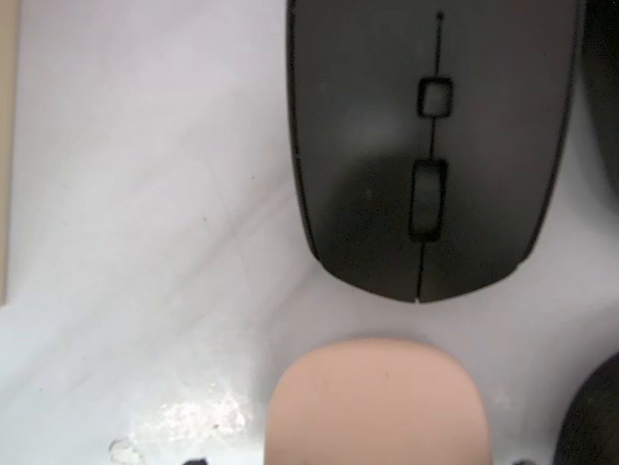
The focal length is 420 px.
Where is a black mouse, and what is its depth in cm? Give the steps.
Position in the image: (434, 6)
Endpoints: (289, 97), (570, 97)
Size in the image = 570 - 289 = 281 px
Physical size ~ 5.6 cm
Distance = focal length * physical size / size in the image = 420 * 5.6 / 281 = 8.4 cm
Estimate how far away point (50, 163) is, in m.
0.112
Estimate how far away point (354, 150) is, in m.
0.085
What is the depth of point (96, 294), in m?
0.116
